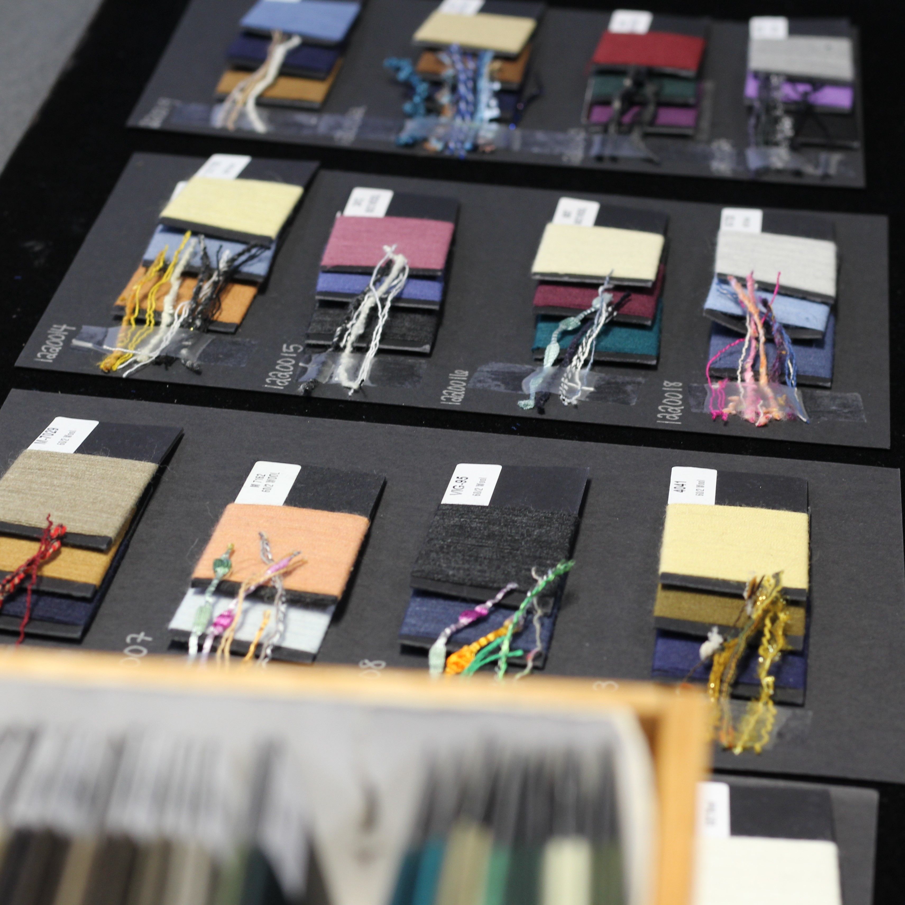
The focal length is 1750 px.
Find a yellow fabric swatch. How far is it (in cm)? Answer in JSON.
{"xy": [713, 608], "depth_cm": 66.6}
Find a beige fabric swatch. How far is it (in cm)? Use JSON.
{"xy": [736, 543], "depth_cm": 67.9}
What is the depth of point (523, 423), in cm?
75.3
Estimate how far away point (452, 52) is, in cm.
92.0
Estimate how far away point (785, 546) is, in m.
0.677
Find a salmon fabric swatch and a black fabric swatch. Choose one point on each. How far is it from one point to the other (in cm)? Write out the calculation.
Salmon fabric swatch: pixel (286, 537), depth ≈ 69.3 cm
Black fabric swatch: pixel (491, 550), depth ≈ 68.6 cm
Difference in the image plane ≈ 8.1 cm
Depth difference = 69.3 − 68.6 = 0.7 cm
Distance = √(difference in the image plane² + depth difference²) = √(8.1² + 0.7²) = 8.1 cm
